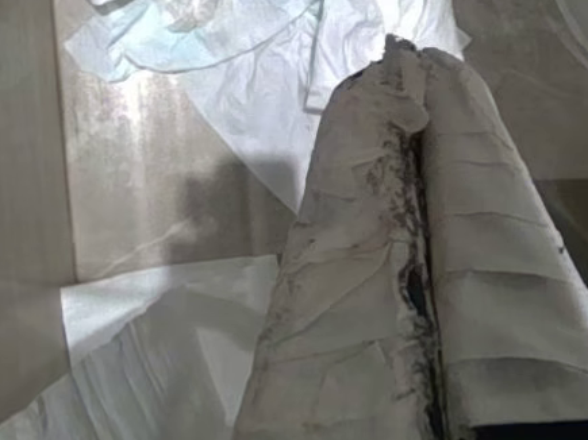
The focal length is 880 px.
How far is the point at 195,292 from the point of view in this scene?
59.6 cm

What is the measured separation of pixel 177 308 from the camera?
57.8cm

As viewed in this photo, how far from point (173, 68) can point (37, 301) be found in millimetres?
180

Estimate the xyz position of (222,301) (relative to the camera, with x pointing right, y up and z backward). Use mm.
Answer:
(-47, -53, -590)

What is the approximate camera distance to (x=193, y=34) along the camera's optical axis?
59.7 cm

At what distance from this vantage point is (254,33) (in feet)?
1.955

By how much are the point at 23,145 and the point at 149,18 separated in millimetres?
125

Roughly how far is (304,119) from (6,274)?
22.1 centimetres

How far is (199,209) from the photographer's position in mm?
618

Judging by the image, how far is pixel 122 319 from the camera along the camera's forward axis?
589 millimetres

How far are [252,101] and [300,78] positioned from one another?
0.038 metres

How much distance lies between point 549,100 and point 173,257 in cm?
28.3

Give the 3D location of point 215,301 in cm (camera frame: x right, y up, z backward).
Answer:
(-5.1, -5.3, -59.0)

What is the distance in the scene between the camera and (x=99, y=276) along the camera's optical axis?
613 mm

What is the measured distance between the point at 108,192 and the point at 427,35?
0.245 metres

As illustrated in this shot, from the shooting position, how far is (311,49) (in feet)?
1.944

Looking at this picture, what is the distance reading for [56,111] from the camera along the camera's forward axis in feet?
1.982

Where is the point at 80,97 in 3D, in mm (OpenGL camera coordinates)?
(-148, 85, -612)
